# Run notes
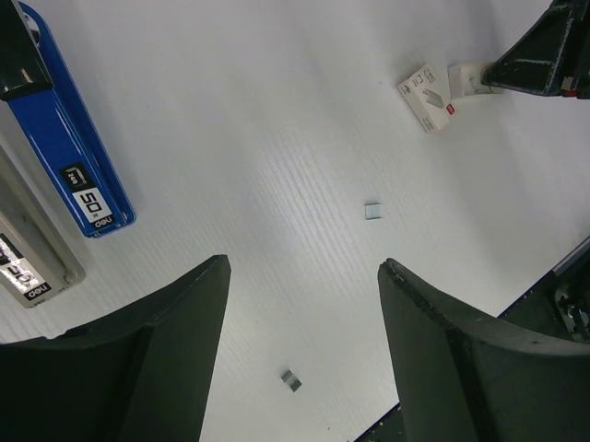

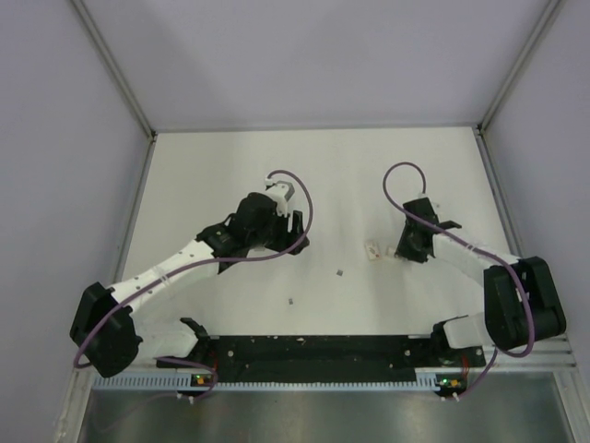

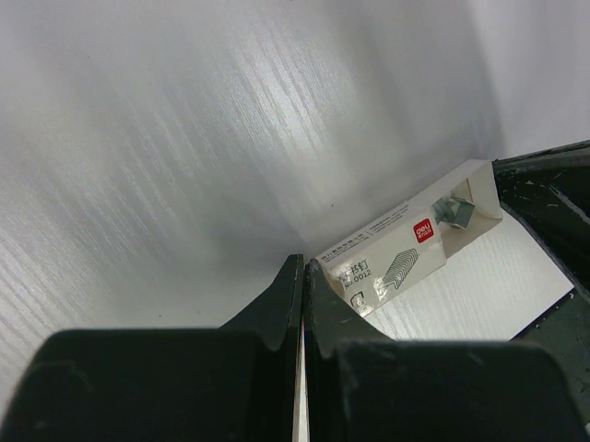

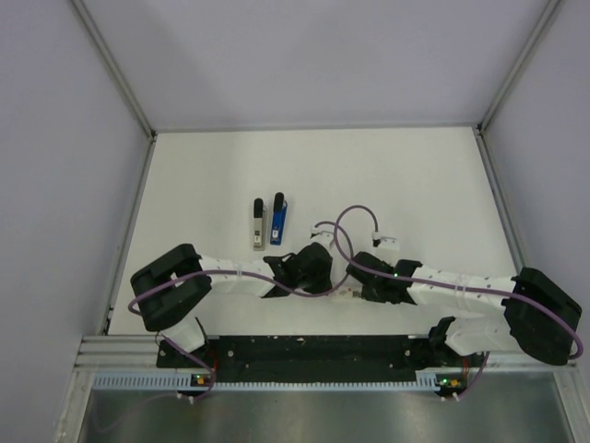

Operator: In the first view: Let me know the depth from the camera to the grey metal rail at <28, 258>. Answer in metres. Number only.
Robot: 0.196
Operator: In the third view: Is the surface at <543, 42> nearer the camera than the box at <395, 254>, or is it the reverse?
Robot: box at <395, 254>
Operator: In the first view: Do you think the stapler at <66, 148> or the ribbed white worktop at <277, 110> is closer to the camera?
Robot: stapler
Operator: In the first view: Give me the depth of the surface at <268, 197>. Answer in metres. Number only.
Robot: 0.281
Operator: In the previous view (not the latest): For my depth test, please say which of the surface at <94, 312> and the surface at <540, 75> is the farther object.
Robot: surface at <540, 75>
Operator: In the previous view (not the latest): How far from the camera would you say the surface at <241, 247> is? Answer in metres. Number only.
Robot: 0.141
